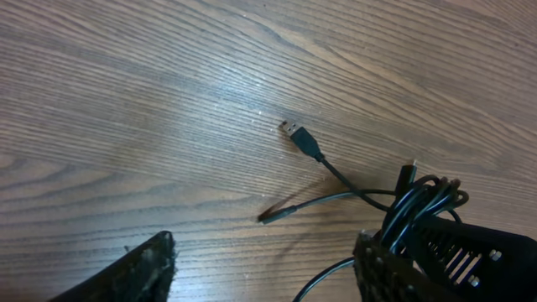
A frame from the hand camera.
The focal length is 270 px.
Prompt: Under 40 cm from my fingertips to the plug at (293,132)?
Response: yes

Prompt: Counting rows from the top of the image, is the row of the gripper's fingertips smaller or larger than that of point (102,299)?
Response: smaller

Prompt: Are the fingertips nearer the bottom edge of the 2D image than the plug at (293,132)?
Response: yes

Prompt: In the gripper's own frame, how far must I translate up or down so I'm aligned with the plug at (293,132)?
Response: 3.1 cm down

